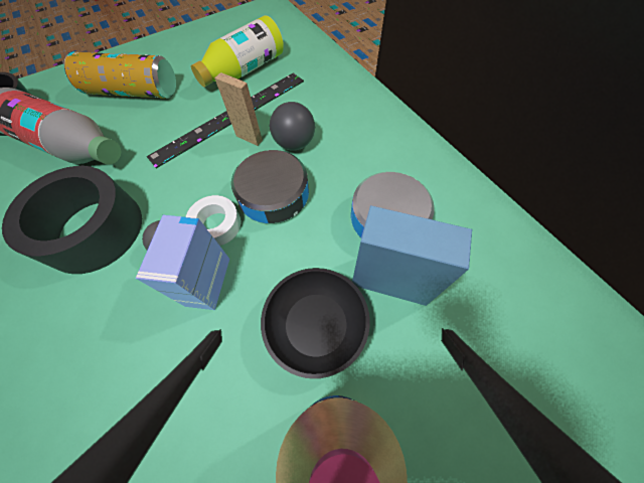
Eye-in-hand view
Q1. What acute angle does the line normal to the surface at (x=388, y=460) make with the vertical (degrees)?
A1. 55°.

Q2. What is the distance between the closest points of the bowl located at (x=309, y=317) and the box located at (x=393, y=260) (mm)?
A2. 6 mm.

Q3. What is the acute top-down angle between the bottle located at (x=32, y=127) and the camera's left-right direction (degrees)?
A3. 25°.

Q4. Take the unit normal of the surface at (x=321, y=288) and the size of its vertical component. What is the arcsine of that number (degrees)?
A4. 51°.

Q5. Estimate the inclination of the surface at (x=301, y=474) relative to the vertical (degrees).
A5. 35°.

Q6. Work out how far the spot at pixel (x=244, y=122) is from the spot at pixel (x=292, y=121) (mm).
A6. 67 mm.

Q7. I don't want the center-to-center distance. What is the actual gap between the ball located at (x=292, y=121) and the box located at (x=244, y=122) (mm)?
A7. 16 mm.

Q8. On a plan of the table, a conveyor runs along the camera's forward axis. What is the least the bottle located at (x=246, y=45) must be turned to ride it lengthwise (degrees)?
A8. 48°.

